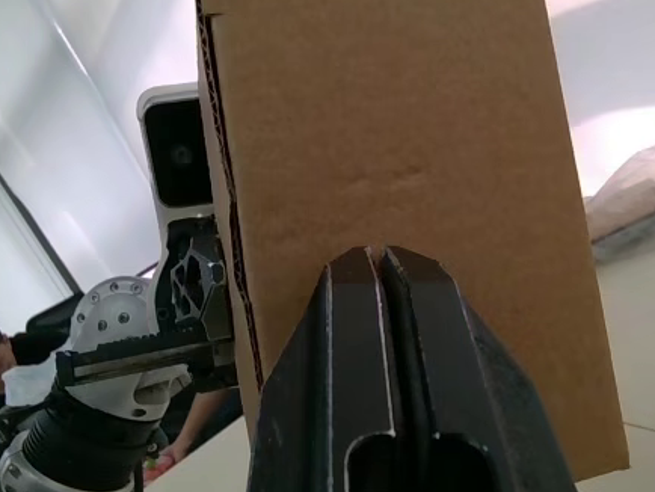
How far apart, point to point, are the surface at (533, 153) and the surface at (539, 314)?
3.1 cm

What distance is the surface at (533, 153) from the camera at?
11.3 cm

Compared with the surface at (198, 239), is the surface at (587, 390) closer to the camera?
Yes

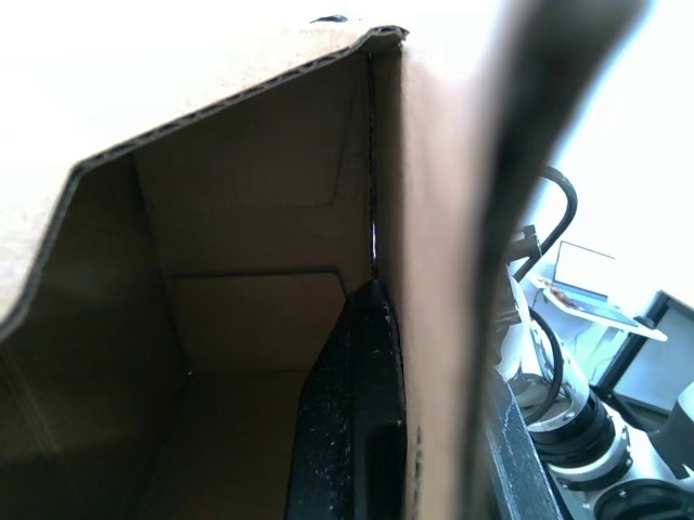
How far apart, point to point, are the surface at (461, 365) and the surface at (612, 453)?
30.7 cm

What distance is the surface at (569, 443) from the camera at?
28.2 cm

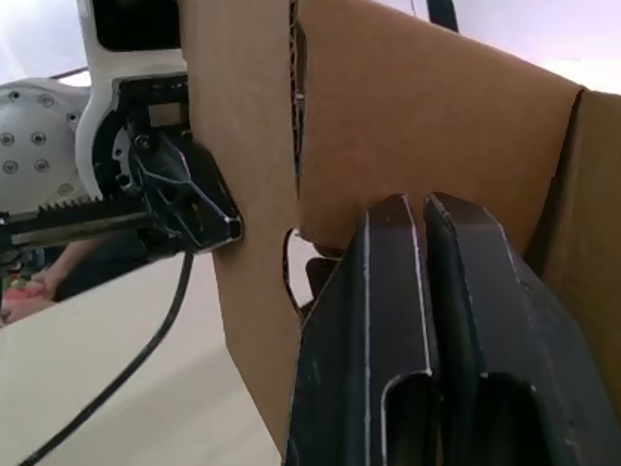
How far apart, point to point, are the surface at (387, 163) and the surface at (420, 313)?
4.0 cm

What distance is the surface at (182, 191) from the camera at?
16.7 cm

